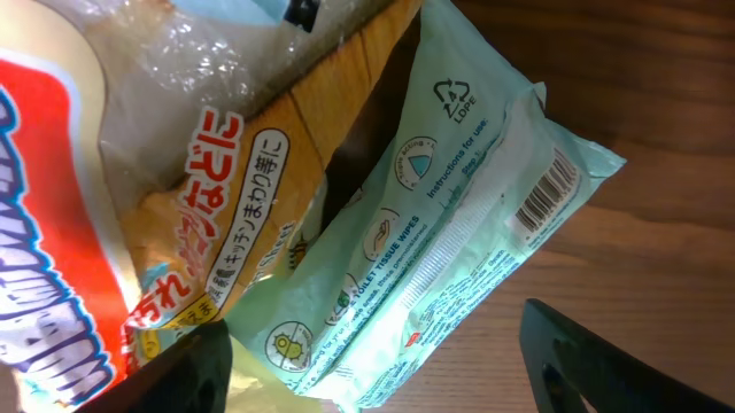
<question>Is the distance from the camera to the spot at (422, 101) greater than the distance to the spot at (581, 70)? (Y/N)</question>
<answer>N.</answer>
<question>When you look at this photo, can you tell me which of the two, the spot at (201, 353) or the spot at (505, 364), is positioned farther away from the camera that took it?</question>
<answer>The spot at (505, 364).</answer>
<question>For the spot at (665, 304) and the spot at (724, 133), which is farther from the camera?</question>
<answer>The spot at (665, 304).</answer>
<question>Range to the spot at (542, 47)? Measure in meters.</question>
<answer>Roughly 0.112 m.</answer>
